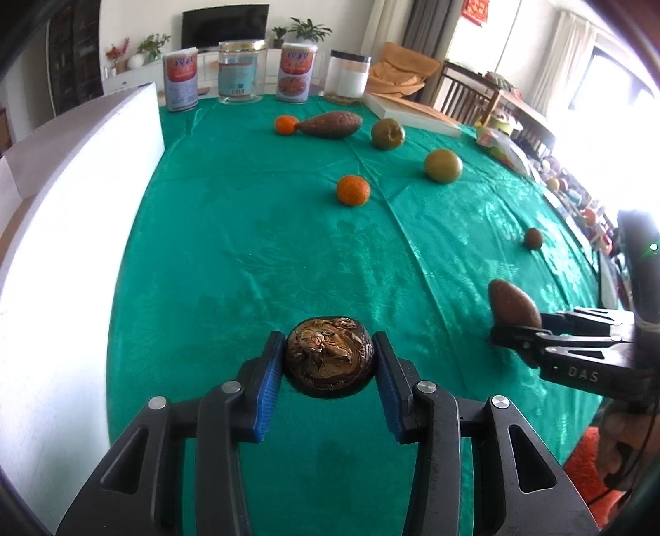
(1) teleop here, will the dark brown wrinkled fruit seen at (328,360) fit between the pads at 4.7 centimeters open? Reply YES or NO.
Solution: YES.
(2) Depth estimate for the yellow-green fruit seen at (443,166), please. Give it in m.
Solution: Along the camera's viewing axis, the yellow-green fruit seen at (443,166) is 0.285 meters out.
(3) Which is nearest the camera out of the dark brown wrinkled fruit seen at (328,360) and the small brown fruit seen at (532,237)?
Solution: In the depth comparison of the dark brown wrinkled fruit seen at (328,360) and the small brown fruit seen at (532,237), the closer one is the dark brown wrinkled fruit.
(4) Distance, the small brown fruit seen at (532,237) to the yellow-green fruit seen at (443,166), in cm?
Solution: The 3D distance between the small brown fruit seen at (532,237) and the yellow-green fruit seen at (443,166) comes to 16.0 centimeters.
